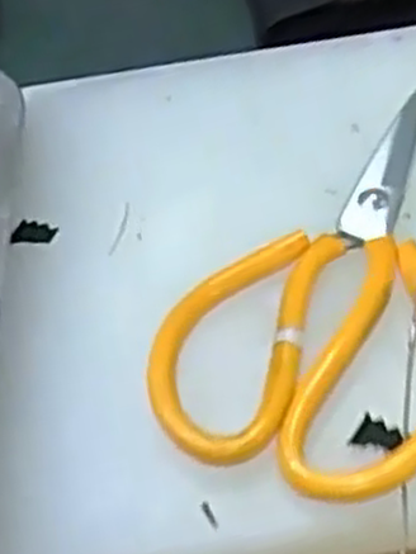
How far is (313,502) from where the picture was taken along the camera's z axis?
0.932ft

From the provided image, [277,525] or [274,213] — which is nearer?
[277,525]

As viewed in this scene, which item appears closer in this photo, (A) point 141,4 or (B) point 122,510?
(B) point 122,510

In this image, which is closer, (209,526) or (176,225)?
(209,526)

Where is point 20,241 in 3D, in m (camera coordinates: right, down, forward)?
(-0.074, -0.014, 0.374)

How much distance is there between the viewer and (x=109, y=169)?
1.297 ft

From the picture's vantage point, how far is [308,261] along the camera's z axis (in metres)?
0.339

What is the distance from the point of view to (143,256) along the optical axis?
0.364m

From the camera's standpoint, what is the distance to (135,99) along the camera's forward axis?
42.6 centimetres

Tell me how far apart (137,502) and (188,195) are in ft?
0.448

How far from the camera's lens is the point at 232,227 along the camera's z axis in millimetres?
368

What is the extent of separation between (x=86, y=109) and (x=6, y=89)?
0.118ft

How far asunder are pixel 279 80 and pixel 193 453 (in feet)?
0.635

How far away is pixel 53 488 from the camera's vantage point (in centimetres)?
29.9

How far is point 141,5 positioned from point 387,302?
35.0 centimetres

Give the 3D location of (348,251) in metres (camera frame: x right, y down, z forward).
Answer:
(0.052, -0.009, 0.344)

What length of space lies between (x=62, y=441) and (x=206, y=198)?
121 mm

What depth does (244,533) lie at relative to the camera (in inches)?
11.23

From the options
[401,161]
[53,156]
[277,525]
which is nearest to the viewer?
[277,525]

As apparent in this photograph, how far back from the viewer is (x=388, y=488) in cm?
27.9

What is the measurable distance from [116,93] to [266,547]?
0.753 feet

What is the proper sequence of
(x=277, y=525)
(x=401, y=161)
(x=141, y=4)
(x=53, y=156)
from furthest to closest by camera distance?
(x=141, y=4)
(x=53, y=156)
(x=401, y=161)
(x=277, y=525)

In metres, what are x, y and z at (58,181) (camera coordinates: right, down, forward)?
(-0.062, -0.040, 0.394)
